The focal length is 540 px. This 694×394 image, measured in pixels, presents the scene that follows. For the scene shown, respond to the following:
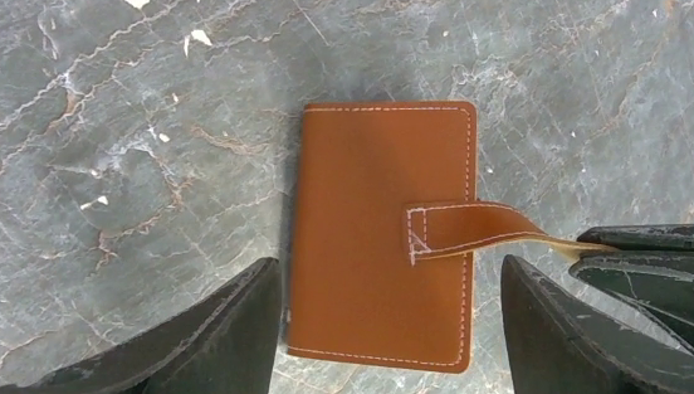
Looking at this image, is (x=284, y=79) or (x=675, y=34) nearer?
(x=284, y=79)

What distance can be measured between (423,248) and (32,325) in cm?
13.9

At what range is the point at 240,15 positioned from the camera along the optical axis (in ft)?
0.740

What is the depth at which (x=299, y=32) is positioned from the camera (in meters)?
0.237

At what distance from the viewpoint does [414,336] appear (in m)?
0.202

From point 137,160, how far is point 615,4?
30.4cm

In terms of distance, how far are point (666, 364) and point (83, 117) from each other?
0.195 meters

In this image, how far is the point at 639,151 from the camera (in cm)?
35.3

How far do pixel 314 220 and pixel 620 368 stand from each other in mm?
159

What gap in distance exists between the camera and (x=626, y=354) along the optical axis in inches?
3.07

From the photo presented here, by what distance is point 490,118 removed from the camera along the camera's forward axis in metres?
0.289

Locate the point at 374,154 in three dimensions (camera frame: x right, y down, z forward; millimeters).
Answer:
(11, -17, 216)

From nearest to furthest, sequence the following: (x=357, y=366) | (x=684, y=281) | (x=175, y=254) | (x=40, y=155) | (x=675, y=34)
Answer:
(x=684, y=281) < (x=40, y=155) < (x=175, y=254) < (x=357, y=366) < (x=675, y=34)

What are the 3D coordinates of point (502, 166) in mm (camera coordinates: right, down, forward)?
(86, -17, 294)

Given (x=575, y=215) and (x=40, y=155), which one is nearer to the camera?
(x=40, y=155)

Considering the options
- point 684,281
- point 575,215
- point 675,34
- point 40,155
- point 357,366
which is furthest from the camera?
point 675,34

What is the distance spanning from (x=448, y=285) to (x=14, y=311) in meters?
0.150

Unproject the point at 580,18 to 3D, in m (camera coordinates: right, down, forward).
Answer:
(0.144, -0.110, 0.322)

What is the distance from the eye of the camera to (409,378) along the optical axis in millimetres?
269

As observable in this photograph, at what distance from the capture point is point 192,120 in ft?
0.715

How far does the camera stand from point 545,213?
12.24 inches

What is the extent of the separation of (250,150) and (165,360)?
0.152 metres
